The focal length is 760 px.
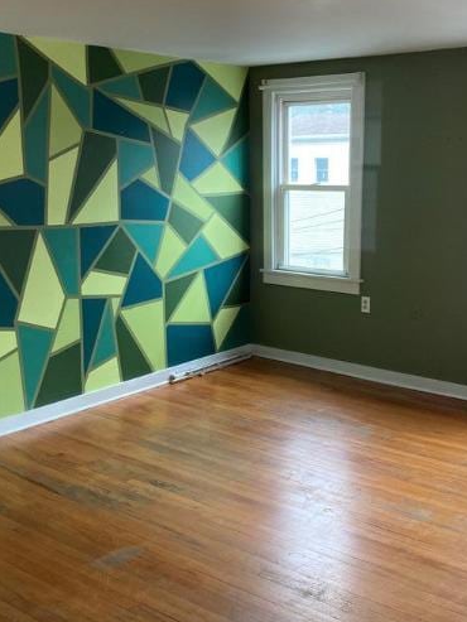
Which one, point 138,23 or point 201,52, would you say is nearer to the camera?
point 138,23

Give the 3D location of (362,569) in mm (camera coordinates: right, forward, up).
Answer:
(493, 2869, -985)

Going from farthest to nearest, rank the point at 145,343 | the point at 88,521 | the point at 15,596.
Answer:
the point at 145,343
the point at 88,521
the point at 15,596

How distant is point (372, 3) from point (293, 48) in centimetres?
140

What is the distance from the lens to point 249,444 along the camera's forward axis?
13.5 ft

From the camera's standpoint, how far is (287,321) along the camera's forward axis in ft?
18.7

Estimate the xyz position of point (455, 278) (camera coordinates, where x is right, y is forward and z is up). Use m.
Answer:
(1.40, 4.75, 0.21)

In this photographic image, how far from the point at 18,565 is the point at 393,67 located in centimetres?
365

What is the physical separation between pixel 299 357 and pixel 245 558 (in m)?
2.80

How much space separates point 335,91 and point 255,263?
1.41 m

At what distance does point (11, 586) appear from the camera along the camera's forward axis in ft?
9.30

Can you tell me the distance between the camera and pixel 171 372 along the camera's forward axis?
5294 mm

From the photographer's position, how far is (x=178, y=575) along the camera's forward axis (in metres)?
2.87

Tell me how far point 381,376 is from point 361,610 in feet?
8.91

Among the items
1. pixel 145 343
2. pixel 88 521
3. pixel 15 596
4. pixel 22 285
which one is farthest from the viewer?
pixel 145 343

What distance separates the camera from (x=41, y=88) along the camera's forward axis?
425 cm

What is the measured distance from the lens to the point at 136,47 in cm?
453

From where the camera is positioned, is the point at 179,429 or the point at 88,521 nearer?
the point at 88,521

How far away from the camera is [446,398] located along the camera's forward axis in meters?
4.84

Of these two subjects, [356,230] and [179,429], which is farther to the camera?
[356,230]

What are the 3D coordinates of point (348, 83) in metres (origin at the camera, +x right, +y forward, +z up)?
(0.77, 5.04, 1.51)

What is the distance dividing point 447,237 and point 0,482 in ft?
9.70

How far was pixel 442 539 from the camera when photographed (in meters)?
3.07
